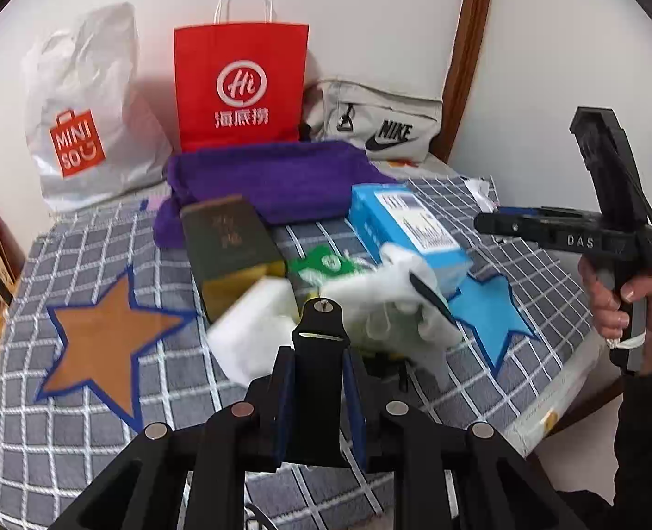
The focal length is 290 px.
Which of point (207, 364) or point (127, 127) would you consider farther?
point (127, 127)

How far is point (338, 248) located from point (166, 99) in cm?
45.9

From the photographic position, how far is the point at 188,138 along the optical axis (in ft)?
1.42

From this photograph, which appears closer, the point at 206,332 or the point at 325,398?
the point at 325,398

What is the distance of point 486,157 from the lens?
26.98 inches

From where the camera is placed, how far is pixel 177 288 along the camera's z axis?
267 mm

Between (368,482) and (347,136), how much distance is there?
56.4 centimetres

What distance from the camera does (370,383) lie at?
87mm

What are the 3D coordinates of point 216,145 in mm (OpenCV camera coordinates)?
(-199, -222, 463)

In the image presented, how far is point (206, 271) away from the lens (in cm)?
21.7

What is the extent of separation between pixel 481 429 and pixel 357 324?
5.68 inches

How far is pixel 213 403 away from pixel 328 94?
1.797ft

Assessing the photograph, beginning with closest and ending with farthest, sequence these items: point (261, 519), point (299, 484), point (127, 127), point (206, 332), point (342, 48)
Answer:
point (261, 519) → point (299, 484) → point (206, 332) → point (127, 127) → point (342, 48)

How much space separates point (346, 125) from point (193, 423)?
1.827 ft

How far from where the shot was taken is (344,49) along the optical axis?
1.709 feet

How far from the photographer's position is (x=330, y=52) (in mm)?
516

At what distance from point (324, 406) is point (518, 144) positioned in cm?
78.7

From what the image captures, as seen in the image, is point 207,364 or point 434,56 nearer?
point 207,364

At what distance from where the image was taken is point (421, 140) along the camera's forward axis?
600mm

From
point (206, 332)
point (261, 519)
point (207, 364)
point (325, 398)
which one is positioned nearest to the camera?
point (325, 398)

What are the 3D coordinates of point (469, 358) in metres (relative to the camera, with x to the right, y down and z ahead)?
(0.154, 0.097, 0.264)

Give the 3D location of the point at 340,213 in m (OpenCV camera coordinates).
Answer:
(0.020, -0.071, 0.388)

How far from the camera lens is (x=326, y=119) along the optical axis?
52.8cm
